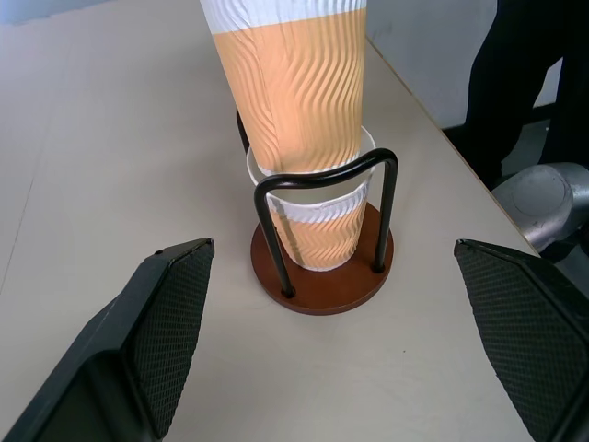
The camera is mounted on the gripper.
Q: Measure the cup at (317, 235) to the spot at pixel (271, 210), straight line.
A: Roughly 3.0 cm.
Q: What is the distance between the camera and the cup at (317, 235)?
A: That's 20.7 cm.
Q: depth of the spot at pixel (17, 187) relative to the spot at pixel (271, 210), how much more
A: It's 16.5 cm deeper.
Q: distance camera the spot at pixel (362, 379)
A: The spot at pixel (362, 379) sits about 21.9 cm away.
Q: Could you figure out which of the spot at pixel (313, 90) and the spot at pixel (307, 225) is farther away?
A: That's the spot at pixel (307, 225).
